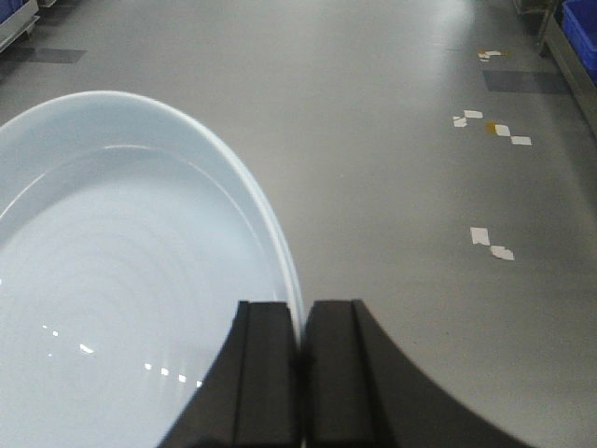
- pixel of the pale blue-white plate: (113, 281)
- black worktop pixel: Not found
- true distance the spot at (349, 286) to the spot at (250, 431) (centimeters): 121.4
